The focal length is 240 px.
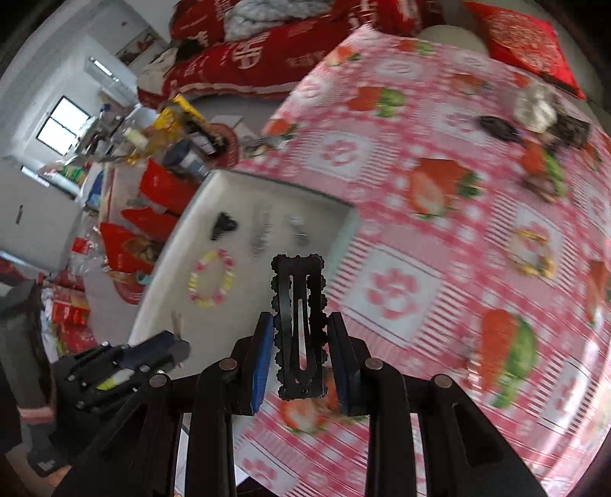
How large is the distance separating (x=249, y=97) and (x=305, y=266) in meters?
1.56

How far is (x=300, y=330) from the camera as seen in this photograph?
0.13 meters

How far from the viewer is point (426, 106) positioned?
0.24 meters

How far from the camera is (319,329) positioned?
0.12m

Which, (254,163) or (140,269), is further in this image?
(140,269)

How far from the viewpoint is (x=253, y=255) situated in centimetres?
25.4

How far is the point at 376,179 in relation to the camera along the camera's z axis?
23.3 centimetres

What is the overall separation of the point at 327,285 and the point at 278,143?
0.717ft

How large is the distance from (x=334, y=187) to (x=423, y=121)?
0.16 m

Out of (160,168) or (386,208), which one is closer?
(386,208)

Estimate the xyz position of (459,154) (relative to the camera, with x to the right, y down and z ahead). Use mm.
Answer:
(183, -122, 202)

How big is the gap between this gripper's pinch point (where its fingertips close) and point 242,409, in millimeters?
69

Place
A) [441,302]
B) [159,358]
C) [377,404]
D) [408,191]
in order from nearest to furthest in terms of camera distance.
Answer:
1. [377,404]
2. [159,358]
3. [441,302]
4. [408,191]

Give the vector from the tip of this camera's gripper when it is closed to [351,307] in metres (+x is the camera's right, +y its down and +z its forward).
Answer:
(0.045, 0.006, 0.075)

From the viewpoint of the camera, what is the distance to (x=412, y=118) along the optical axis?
238 mm

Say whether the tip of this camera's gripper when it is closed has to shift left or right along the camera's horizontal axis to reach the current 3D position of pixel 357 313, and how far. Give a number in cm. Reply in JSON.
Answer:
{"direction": "right", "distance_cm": 5.1}

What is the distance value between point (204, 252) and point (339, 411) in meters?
0.24

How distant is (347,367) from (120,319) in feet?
6.06

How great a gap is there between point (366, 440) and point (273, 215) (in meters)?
0.25

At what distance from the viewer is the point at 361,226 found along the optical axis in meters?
0.23

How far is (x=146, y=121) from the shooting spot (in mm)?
2172

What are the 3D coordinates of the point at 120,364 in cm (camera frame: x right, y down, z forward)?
(-15.2, 8.8, 14.2)

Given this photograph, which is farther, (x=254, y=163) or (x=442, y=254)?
(x=254, y=163)

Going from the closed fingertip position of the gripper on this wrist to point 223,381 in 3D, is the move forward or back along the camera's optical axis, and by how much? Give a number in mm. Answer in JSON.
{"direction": "back", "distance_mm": 61}

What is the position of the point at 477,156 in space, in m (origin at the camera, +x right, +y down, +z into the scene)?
(0.205, -0.120, 0.192)

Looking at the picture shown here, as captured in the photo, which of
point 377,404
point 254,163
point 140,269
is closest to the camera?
point 377,404

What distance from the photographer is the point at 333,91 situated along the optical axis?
310mm
